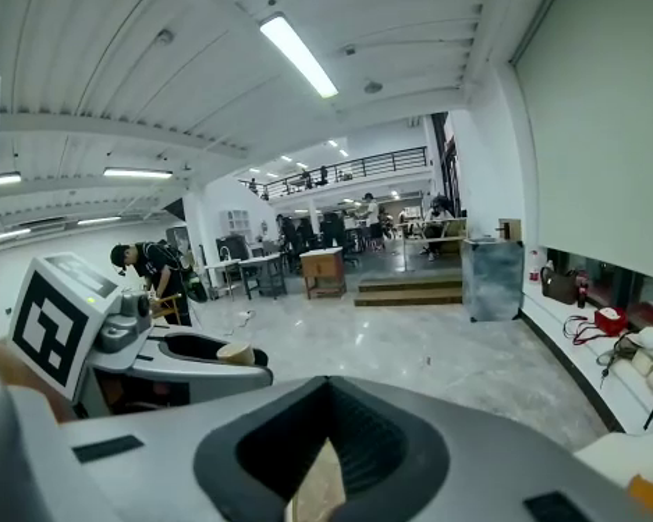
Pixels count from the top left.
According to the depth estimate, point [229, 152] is 327 cm from the camera.
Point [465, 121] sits 251 cm from the camera.
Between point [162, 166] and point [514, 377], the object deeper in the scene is point [162, 166].
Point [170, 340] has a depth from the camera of 15 cm.
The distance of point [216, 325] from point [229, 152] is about 288 cm.
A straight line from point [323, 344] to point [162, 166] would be 402 cm long.
